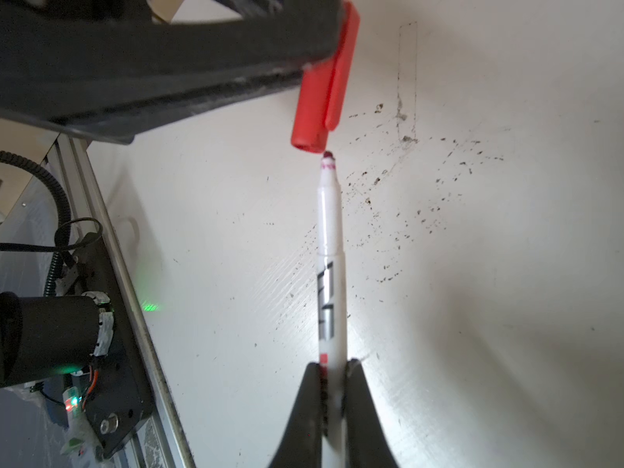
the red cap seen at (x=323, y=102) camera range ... 7.4 cm.
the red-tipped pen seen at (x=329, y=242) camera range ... 8.8 cm.
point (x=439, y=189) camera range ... 14.8 cm.
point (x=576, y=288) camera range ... 11.4 cm.
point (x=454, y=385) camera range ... 13.0 cm.
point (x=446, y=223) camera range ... 14.4 cm.
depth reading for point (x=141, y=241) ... 26.9 cm.
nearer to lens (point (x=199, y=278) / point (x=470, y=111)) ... Point (x=470, y=111).
